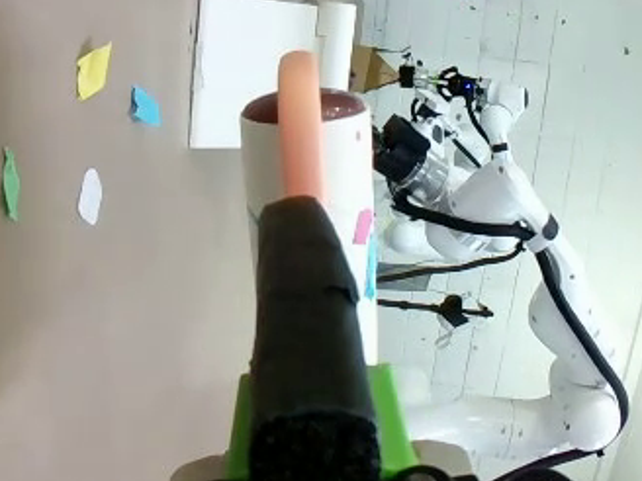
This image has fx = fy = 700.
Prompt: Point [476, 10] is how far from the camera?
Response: approx. 3.97 meters

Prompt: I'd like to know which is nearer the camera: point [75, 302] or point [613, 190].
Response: point [75, 302]

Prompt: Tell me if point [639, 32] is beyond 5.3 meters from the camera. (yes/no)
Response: no

